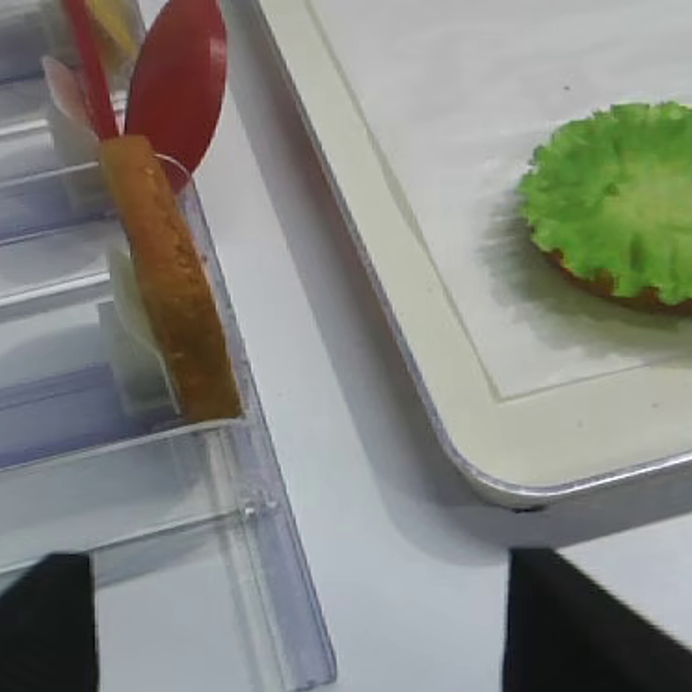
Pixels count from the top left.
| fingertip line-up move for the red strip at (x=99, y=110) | left: 7.2 centimetres, up: 4.7 centimetres |
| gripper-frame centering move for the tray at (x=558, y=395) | right: 9.7 centimetres, down: 4.8 centimetres |
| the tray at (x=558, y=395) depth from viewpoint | 33.1 centimetres |
